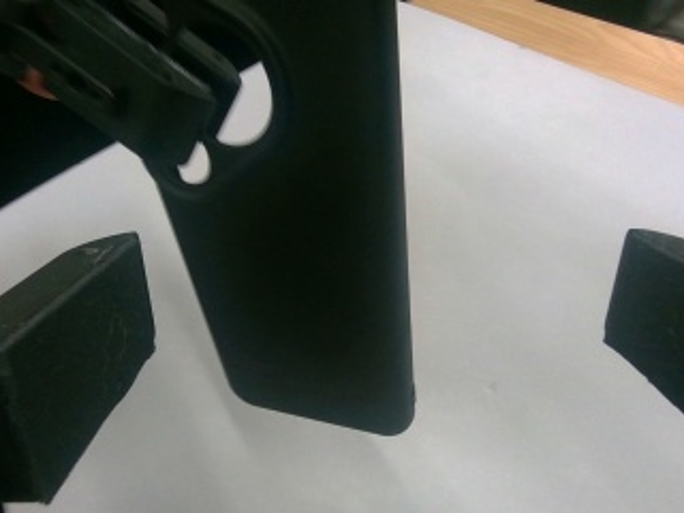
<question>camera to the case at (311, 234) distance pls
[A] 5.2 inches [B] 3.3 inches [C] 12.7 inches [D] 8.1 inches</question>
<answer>[A]</answer>
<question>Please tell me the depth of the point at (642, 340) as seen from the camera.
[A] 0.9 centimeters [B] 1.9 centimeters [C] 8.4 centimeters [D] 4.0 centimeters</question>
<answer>[C]</answer>
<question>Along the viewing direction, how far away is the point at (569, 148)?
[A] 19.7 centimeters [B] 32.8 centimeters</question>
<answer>[B]</answer>
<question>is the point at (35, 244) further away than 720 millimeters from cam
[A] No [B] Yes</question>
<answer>[A]</answer>
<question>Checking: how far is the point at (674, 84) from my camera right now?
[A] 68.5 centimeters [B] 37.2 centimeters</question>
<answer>[B]</answer>
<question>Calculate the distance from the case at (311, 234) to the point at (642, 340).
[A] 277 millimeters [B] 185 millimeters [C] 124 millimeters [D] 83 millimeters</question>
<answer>[D]</answer>
